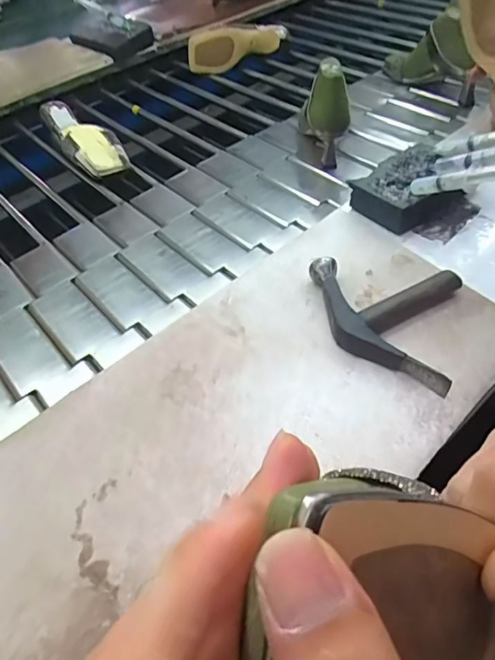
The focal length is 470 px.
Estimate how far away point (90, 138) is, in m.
0.763
